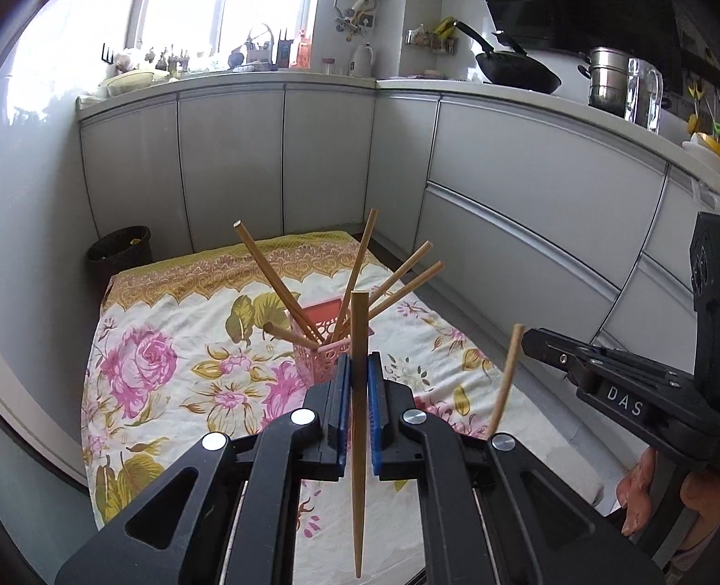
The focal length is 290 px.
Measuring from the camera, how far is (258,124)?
2.872 feet

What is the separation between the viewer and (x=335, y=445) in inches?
2.78

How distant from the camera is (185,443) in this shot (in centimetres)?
25.7

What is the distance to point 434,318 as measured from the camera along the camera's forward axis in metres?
0.495

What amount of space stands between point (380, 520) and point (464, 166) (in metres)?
0.891

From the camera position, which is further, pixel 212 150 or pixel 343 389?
pixel 212 150

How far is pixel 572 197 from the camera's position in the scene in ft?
1.690

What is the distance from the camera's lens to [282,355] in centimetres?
39.7

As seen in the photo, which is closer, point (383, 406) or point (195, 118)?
point (383, 406)

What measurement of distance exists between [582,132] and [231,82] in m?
1.073

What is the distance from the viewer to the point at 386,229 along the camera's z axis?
123.9cm

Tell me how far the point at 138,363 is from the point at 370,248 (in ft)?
3.714

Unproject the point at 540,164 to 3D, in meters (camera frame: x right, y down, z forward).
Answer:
(0.456, -0.323, 0.563)

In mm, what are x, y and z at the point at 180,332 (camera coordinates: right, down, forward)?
(-291, 65, 395)

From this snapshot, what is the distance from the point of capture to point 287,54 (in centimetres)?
112.0

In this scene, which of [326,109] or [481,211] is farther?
[326,109]

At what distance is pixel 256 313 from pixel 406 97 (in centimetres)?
94.6

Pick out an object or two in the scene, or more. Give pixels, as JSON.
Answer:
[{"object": "wooden chopstick", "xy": [359, 434]}]
